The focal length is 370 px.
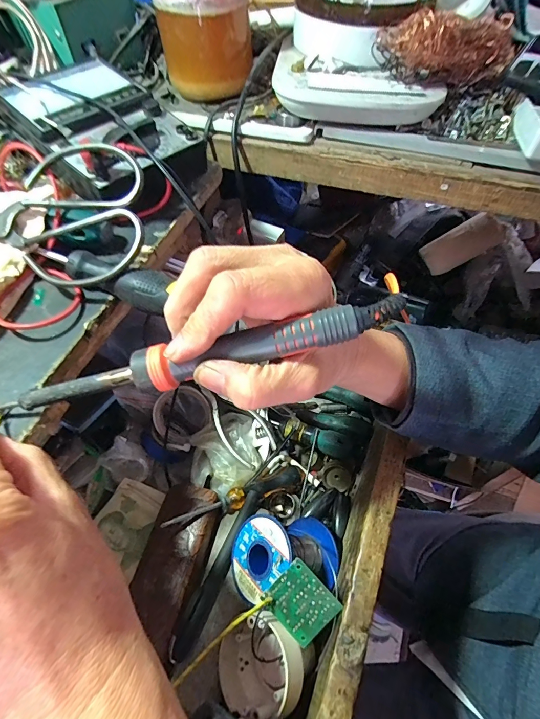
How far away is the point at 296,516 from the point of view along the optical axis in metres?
0.35

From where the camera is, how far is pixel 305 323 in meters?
0.19

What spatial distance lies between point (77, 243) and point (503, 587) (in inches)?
20.93

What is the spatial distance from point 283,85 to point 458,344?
290 millimetres

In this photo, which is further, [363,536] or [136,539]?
[136,539]

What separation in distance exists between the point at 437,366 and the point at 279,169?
0.27m

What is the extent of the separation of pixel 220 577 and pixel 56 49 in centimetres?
56.5

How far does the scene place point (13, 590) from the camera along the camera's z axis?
0.437 feet

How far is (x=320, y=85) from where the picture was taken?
1.132 feet

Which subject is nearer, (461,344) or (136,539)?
(461,344)

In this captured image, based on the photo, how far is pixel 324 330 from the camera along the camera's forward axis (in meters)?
0.19

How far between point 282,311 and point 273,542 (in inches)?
7.52

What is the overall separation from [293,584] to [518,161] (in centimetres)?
40.3

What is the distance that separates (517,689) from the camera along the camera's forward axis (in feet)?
1.07

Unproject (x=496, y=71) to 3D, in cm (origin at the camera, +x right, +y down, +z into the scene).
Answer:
(21.5, -27.2, 34.9)

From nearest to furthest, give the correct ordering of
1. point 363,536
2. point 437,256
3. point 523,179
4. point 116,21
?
point 363,536
point 523,179
point 116,21
point 437,256

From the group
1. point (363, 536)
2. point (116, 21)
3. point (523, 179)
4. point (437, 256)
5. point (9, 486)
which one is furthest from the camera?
point (437, 256)

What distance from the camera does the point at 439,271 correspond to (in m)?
0.69

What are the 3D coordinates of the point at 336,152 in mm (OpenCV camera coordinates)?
(65, -203, 363)

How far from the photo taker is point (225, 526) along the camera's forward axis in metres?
0.34

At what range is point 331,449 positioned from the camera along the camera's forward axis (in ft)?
1.22

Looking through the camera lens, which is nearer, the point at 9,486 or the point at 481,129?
the point at 9,486

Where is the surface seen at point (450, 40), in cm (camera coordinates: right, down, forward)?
(15.4, -27.3, 31.7)
